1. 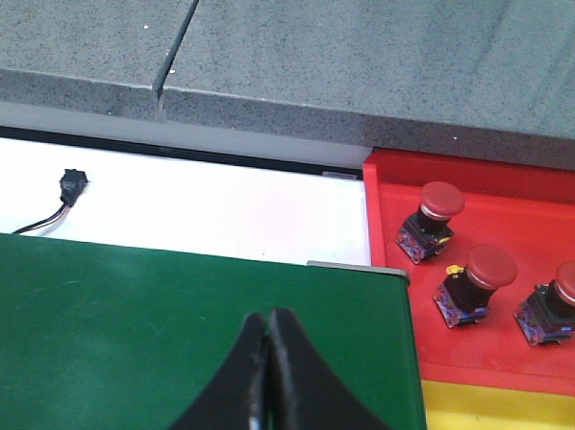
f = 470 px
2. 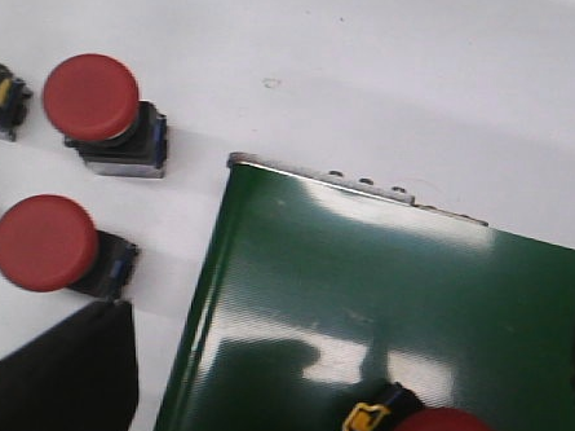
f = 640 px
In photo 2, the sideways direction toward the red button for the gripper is left.
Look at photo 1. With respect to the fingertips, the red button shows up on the right side of the frame.
